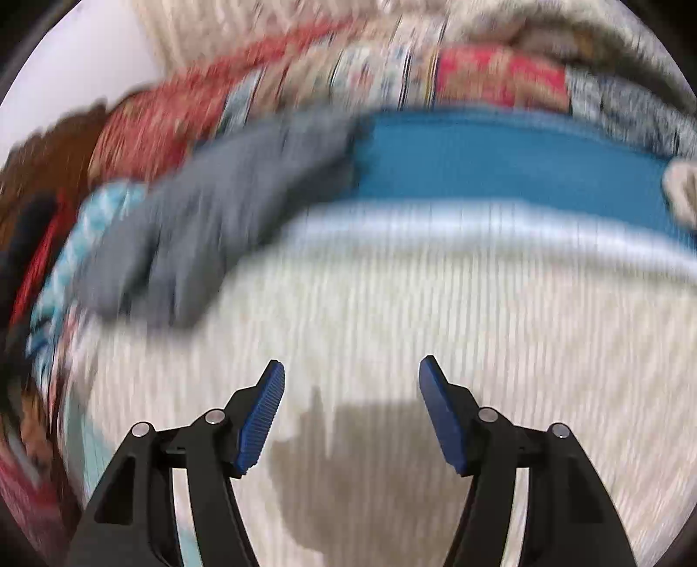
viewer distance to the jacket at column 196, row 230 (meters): 0.222
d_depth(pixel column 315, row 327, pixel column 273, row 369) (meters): 0.089
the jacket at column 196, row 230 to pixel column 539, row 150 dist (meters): 0.417
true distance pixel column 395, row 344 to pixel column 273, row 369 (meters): 0.088
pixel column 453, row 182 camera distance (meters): 0.246
